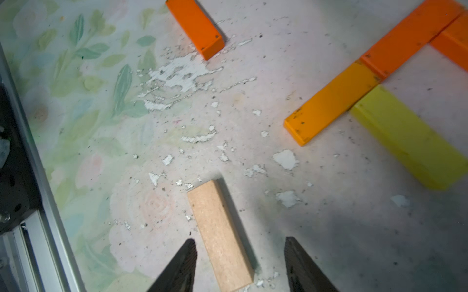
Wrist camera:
Q1. is the yellow block at pixel 429,157 on the gripper's right side
(Y/N)
A1. Y

Q2. what correction lines the end effector up with the orange block at pixel 205,37? horizontal and vertical
A2. 0.036 metres left, then 0.113 metres up

Q3. how much further does the gripper need to advance to be level with the yellow block at pixel 429,157
A3. approx. 0.054 metres

